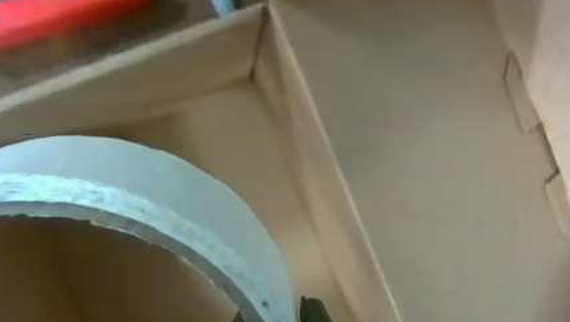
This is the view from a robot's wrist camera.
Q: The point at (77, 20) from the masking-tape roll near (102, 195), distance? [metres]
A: Approximately 0.179 metres
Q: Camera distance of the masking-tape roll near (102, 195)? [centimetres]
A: Approximately 7.1 centimetres
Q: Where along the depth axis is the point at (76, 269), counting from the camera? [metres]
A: Approximately 0.220 metres
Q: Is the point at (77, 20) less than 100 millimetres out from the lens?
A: No
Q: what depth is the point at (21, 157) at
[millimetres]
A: Approximately 77 millimetres
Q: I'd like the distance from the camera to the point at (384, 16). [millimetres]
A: Approximately 167 millimetres
